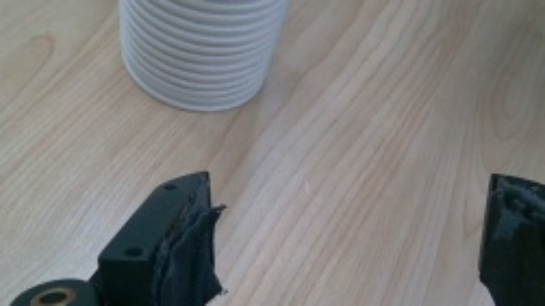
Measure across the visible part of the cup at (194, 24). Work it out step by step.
Real span ≈ 7.0 cm
Opposite edges: (120, 24), (281, 24)
Apparent span = 281 − 120 = 161 px
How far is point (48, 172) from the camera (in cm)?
18.9
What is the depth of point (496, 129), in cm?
27.6
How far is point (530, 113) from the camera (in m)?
0.29
